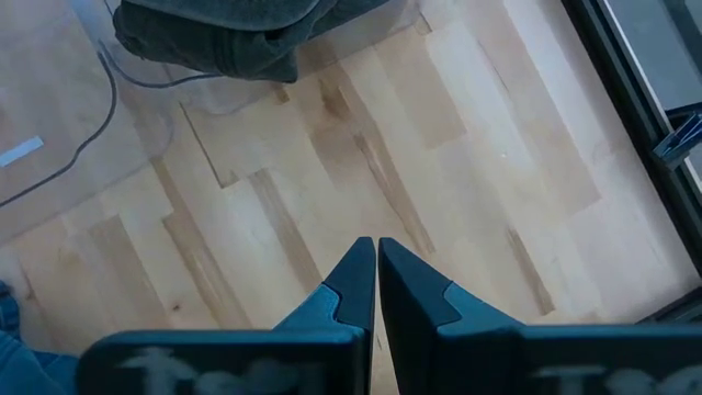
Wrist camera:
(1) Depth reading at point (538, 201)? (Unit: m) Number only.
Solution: 0.324
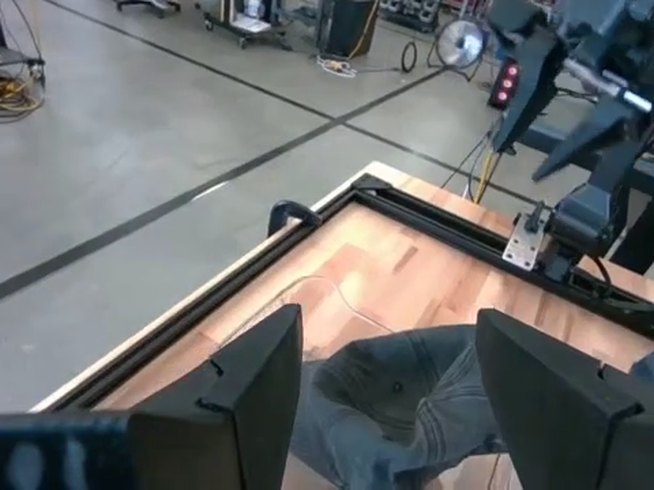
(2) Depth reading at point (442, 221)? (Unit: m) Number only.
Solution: 0.775
